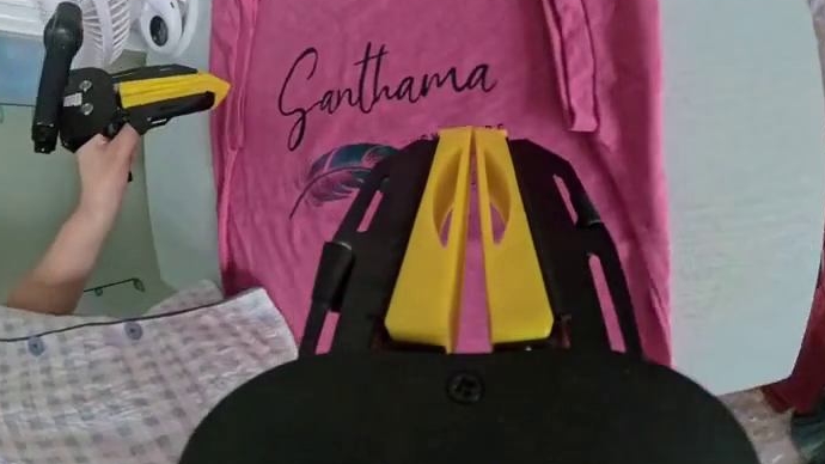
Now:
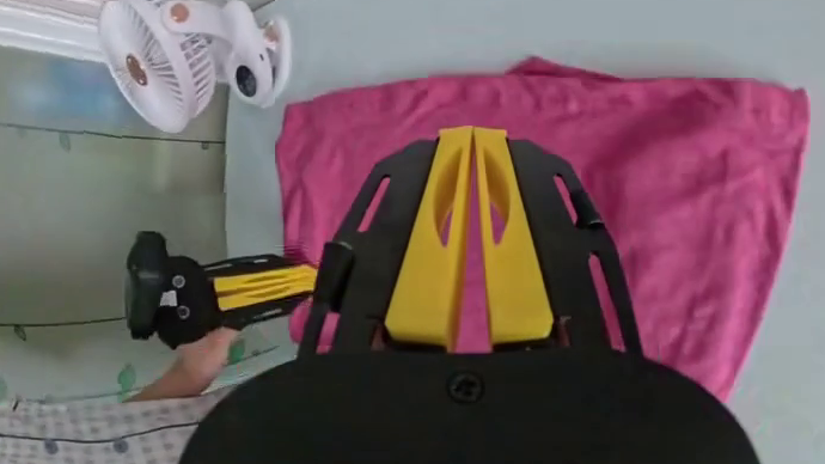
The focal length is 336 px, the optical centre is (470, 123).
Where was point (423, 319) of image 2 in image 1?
on the gripper
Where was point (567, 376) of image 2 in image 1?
on the gripper
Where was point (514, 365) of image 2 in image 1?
on the gripper
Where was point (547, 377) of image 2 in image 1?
on the gripper
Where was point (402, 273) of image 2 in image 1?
on the gripper
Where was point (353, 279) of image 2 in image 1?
on the gripper
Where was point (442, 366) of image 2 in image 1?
on the gripper
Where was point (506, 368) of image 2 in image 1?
on the gripper
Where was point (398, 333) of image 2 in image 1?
on the gripper
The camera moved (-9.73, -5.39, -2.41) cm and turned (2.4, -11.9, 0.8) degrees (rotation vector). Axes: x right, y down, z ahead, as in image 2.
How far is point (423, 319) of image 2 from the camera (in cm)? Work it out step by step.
Match in image 1: it moves with the camera, so can't triangulate
Estimated depth ~ 6.1 cm
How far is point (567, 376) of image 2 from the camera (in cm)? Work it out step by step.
Match in image 1: it moves with the camera, so can't triangulate
Estimated depth ~ 4.5 cm
